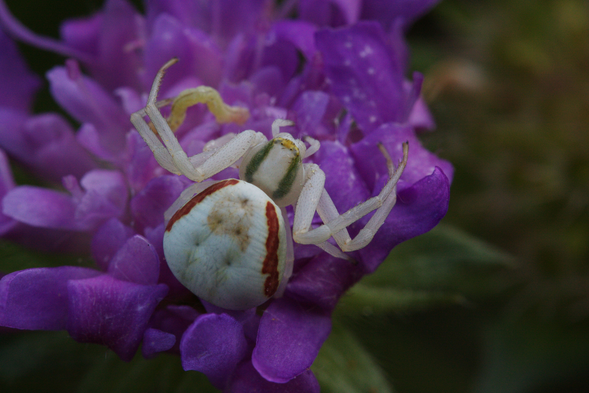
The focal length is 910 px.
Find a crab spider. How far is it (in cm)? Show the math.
Pixel: (248, 207)
Endpoints: (131, 120), (350, 259)
Span in the image = sqrt((350 - 131)**2 + (259 - 120)**2) = 259 px
True span ~ 1.5 cm
Distance = focal length * true span / span in the image = 910 * 1.5 / 259 = 5.3 cm
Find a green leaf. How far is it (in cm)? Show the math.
Pixel: (444, 265)
Endpoints: (360, 281), (513, 264)
Span in the image = sqrt((513 - 360)**2 + (281 - 264)**2) = 154 px
True span ~ 1.2 cm
Distance = focal length * true span / span in the image = 910 * 1.2 / 154 = 7.1 cm
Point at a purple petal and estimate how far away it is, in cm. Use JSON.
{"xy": [363, 74], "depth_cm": 5.9}
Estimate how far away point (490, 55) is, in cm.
8.1
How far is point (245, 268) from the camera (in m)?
0.051
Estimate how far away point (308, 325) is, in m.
0.054
